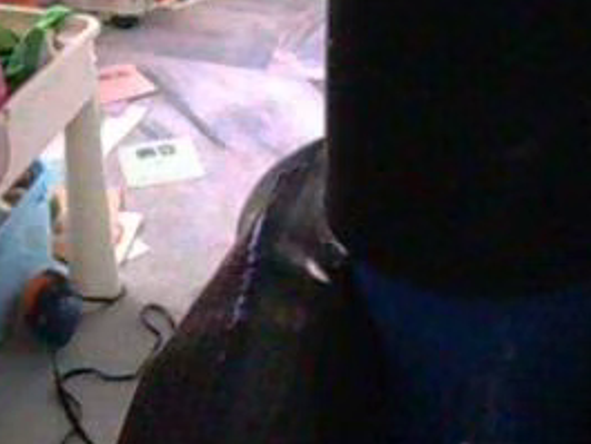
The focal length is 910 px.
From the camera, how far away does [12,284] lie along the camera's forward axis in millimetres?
1184

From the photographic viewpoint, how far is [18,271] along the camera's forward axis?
3.925 feet

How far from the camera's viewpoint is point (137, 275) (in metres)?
1.306

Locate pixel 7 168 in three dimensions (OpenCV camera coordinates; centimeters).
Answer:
(-28.1, -5.4, 91.3)

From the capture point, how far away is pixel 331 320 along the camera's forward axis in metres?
0.063

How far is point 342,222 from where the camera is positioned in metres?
0.066

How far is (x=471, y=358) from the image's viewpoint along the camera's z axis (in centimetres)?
6.7

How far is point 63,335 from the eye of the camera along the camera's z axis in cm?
116.9

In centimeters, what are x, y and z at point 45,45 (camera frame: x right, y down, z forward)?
(-26.6, -19.0, 97.9)

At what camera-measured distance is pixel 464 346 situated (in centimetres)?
6.7

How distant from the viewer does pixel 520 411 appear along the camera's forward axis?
7.0 centimetres
